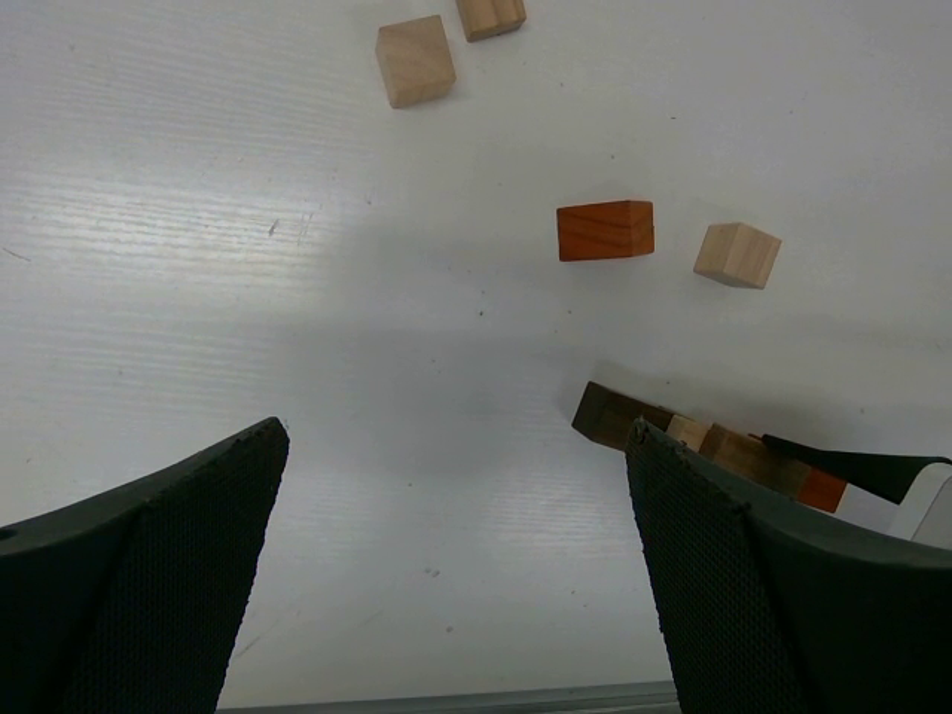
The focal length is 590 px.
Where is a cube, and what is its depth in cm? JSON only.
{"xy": [597, 231], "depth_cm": 31.4}
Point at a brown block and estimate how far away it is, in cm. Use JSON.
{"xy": [414, 58], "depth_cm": 26.8}
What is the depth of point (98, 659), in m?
0.079
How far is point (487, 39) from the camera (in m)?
0.301
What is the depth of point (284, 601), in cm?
32.6
